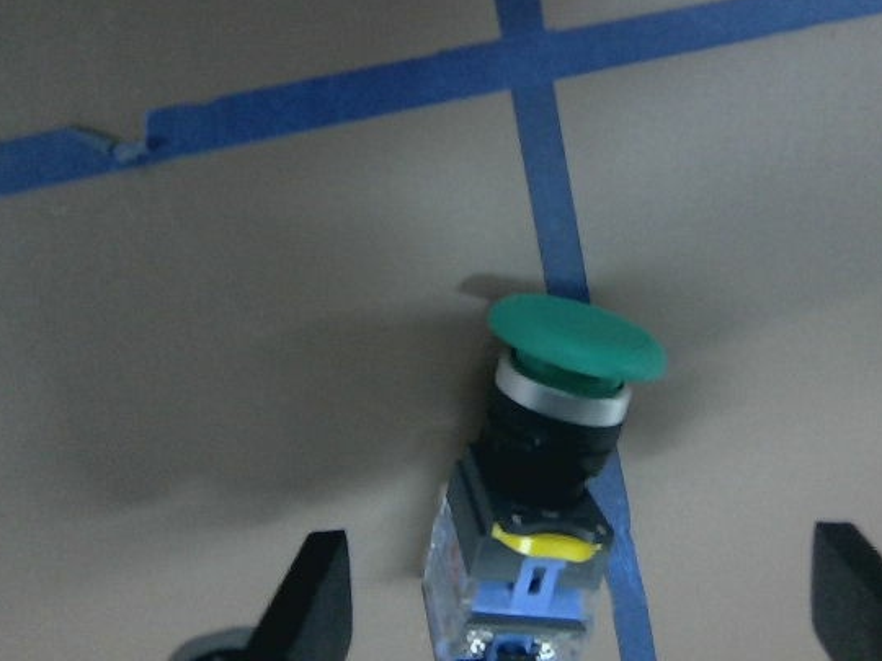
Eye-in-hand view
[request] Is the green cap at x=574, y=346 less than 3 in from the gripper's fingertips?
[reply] yes
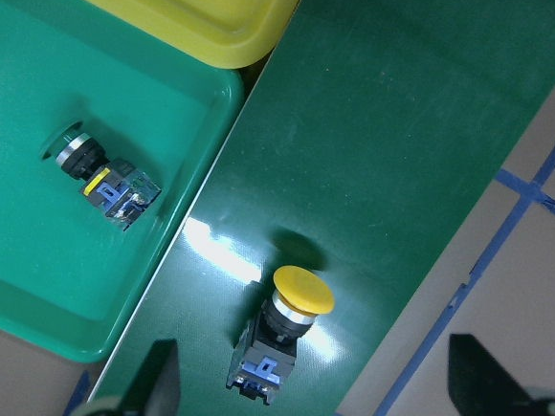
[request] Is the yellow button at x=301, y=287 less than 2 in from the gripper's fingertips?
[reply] no
